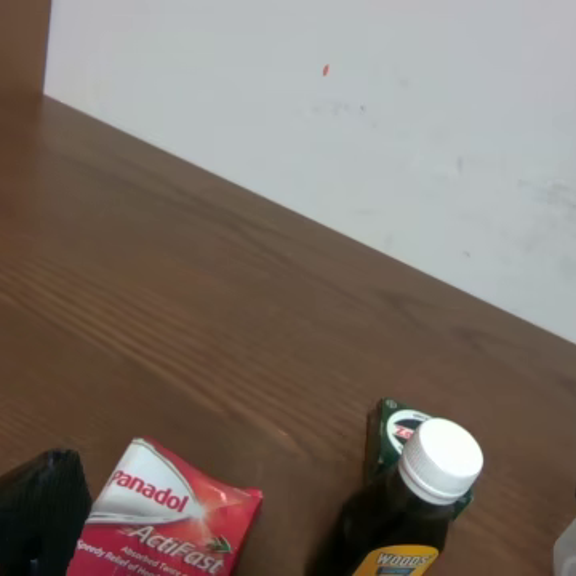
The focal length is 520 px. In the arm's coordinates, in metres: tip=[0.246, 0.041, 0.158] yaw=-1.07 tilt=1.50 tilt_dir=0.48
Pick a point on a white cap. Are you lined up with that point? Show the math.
White cap: pixel (442, 458)
Spot straight below the gripper: below the picture
Gap right in the picture ~ 0.074 m
Gap up in the picture ~ 0.077 m
Picture right, in the arm's axes = (cos(yaw), sin(yaw)) = (cos(-1.07), sin(-1.07)) = (0.480, -0.877)
Picture up, in the arm's axes = (-sin(yaw), cos(yaw)) = (0.877, 0.480)
Move = gap right * picture right + gap up * picture up = 0.074 * (0.480, -0.877) + 0.077 * (0.877, 0.480) = (0.103, -0.028) m
Target = tip + move = (0.246, 0.041) + (0.103, -0.028) = (0.349, 0.013) m
Distance to move = sqrt(0.103**2 + (-0.028)**2) = 0.107 m
Lined up (within 0.02 m)? 0.107 >= 0.02, so no
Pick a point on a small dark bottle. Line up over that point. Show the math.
Small dark bottle: pixel (386, 538)
Spot straight below the gripper: below the picture
Gap right in the picture ~ 0.070 m
Gap up in the picture ~ 0.069 m
Picture right, in the arm's axes = (cos(yaw), sin(yaw)) = (cos(-1.07), sin(-1.07)) = (0.480, -0.877)
Picture up, in the arm's axes = (-sin(yaw), cos(yaw)) = (0.877, 0.480)
Move = gap right * picture right + gap up * picture up = 0.070 * (0.480, -0.877) + 0.069 * (0.877, 0.480) = (0.094, -0.028) m
Target = tip + move = (0.246, 0.041) + (0.094, -0.028) = (0.340, 0.013) m
Distance to move = sqrt(0.094**2 + (-0.028)**2) = 0.098 m
Lined up before the move (within 0.02 m)? 0.098 >= 0.02, so no
